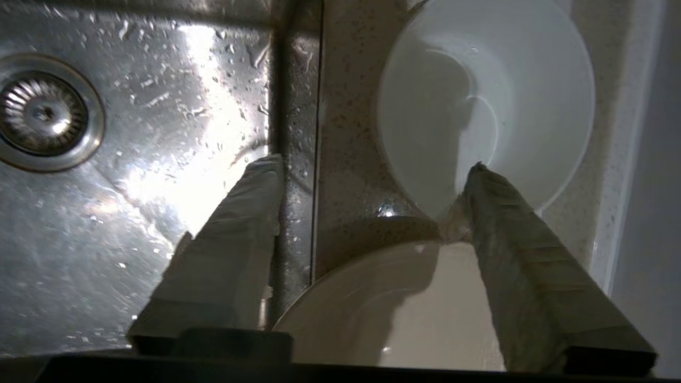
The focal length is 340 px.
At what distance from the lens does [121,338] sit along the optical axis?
0.387 meters

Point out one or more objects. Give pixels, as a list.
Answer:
- cream plate (394, 308)

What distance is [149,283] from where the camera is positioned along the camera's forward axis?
38.9 centimetres
